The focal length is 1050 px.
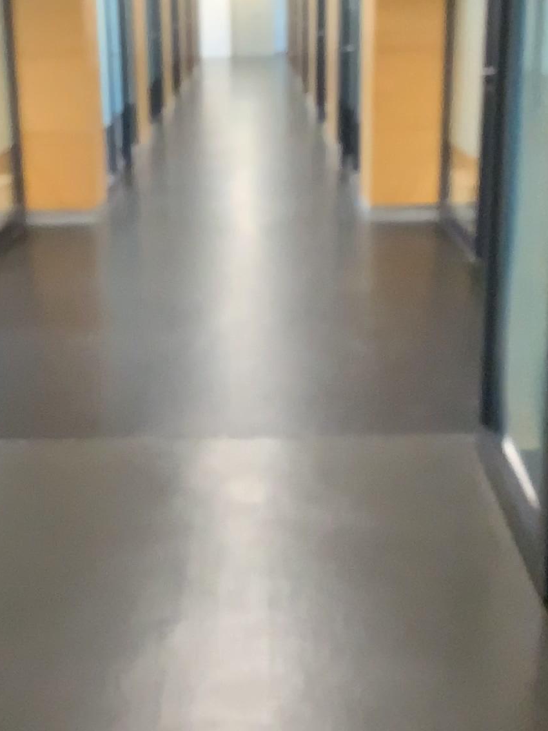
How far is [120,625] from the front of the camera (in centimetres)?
251

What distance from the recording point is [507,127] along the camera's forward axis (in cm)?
298

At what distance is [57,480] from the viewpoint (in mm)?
3202

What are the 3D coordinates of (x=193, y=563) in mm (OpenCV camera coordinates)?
(-210, 507, 2771)

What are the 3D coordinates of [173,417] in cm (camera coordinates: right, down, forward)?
(-35, 18, 367)

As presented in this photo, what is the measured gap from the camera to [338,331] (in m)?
4.54

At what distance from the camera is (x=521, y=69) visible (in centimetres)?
277

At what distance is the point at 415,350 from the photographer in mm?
4311

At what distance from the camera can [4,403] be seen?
3.78m

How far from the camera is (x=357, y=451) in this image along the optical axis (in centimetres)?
341

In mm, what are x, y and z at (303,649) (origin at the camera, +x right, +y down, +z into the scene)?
(67, 632, 2418)

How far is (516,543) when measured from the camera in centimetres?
279
